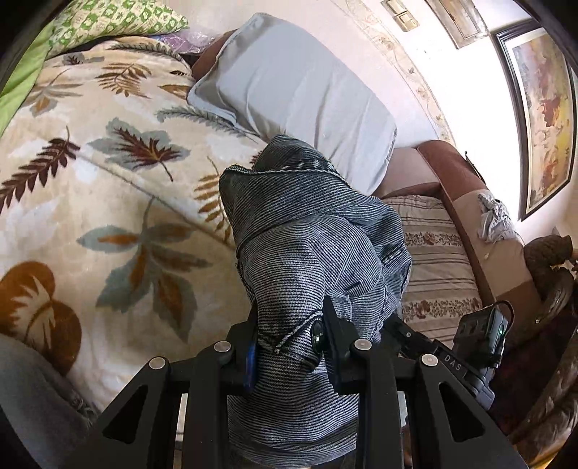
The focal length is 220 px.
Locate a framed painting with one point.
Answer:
[546, 108]

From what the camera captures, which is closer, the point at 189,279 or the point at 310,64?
the point at 189,279

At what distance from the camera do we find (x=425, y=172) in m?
0.860

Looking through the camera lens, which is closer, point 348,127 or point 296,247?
point 296,247

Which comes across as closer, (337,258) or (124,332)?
(337,258)

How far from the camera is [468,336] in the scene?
0.213 meters

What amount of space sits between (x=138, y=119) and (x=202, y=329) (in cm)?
35.8

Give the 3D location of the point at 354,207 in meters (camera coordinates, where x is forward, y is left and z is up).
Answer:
(0.108, -0.031, 0.020)

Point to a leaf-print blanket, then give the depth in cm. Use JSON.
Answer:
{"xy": [108, 202], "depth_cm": 19.6}

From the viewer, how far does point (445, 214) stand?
2.461 ft

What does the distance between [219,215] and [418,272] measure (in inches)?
23.75

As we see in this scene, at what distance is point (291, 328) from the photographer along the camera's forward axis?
0.083m

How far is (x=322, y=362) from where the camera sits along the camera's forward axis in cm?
8.7

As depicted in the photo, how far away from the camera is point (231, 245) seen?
0.316 metres

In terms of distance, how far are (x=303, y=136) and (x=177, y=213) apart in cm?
39.6

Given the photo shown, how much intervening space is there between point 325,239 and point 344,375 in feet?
0.188

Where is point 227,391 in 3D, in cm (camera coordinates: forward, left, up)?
(6.2, 2.2, -4.9)

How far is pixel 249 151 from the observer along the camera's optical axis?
47.5 cm

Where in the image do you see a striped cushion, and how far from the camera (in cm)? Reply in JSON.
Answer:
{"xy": [434, 260], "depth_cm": 63.7}

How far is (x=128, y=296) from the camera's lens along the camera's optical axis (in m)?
0.179

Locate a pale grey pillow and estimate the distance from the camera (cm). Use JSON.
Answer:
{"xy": [300, 94], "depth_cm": 47.8}
